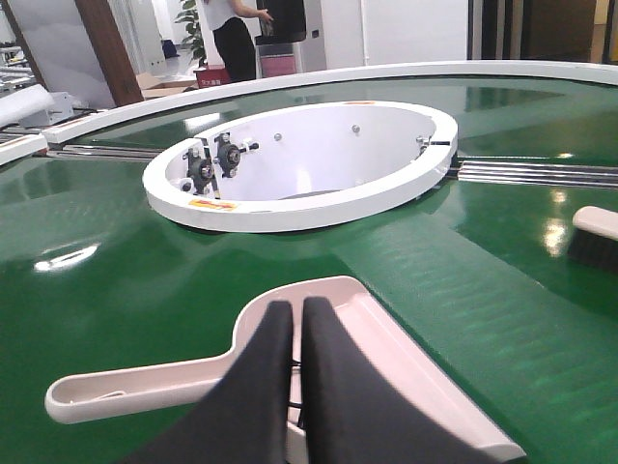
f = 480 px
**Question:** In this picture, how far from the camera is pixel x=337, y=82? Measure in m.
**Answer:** About 1.639 m

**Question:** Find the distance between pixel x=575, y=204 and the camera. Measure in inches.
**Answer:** About 25.0 in

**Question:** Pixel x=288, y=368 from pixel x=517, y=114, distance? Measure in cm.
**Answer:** About 110.2 cm

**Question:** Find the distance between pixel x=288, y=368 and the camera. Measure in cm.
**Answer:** About 8.3 cm

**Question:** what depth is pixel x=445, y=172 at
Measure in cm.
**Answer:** About 76.3 cm

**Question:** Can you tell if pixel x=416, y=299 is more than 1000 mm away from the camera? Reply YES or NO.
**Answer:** NO

